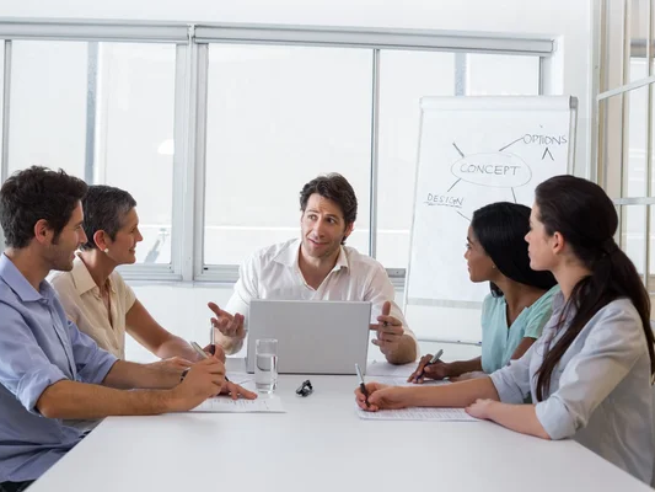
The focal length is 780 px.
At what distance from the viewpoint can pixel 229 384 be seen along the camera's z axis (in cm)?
189

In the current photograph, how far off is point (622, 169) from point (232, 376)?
2.37 metres

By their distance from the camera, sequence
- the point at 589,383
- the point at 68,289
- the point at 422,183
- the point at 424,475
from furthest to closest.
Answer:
the point at 422,183 > the point at 68,289 > the point at 589,383 > the point at 424,475

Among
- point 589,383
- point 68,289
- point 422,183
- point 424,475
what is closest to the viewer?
point 424,475

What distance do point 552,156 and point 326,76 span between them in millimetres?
1357

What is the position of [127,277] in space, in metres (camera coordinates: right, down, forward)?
(-1.10, 0.17, 4.27)

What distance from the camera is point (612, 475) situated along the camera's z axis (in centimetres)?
133

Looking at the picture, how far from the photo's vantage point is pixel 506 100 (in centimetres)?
381

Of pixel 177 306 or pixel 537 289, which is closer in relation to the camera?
pixel 537 289

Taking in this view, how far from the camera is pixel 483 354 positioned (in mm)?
2494

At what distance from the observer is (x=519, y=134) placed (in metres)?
3.77

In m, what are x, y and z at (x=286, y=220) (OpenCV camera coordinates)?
(-0.24, -0.15, 4.51)

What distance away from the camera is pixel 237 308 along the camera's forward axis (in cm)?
287

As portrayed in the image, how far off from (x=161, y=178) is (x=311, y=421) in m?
2.90

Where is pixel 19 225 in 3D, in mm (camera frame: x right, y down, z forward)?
(-743, -49, 1864)

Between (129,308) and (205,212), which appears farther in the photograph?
(205,212)

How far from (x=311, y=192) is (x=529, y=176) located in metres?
1.29

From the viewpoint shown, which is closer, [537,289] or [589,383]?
[589,383]

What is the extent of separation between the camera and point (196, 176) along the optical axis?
4258mm

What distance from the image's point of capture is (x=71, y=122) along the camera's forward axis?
4259 millimetres

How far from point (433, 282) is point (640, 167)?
1.09 metres

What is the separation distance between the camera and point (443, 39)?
14.0 feet

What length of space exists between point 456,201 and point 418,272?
1.31 feet
